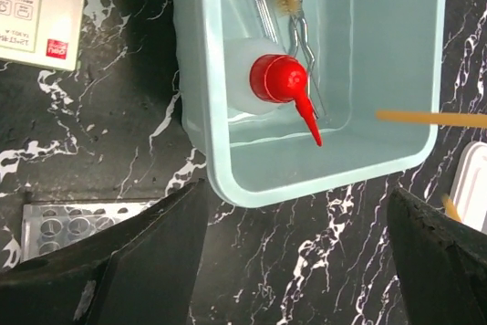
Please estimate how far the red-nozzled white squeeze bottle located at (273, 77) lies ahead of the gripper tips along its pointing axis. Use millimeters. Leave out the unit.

119

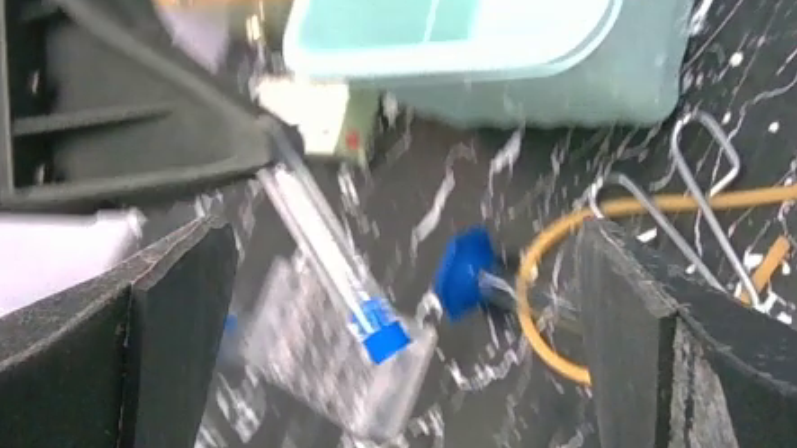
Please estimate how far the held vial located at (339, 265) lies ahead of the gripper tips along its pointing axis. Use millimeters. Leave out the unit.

37

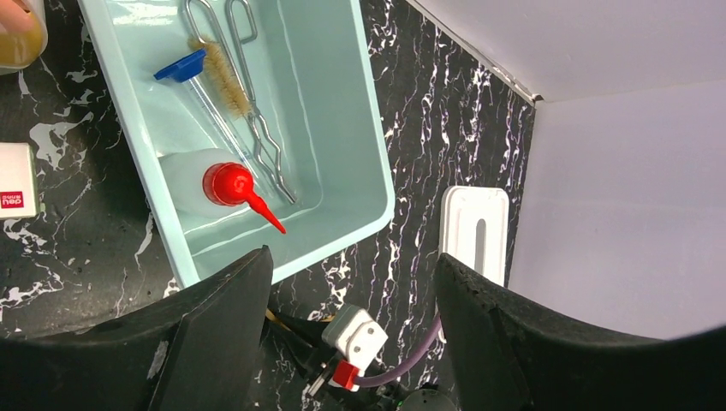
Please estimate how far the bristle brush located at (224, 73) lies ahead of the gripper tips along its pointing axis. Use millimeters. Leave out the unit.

270

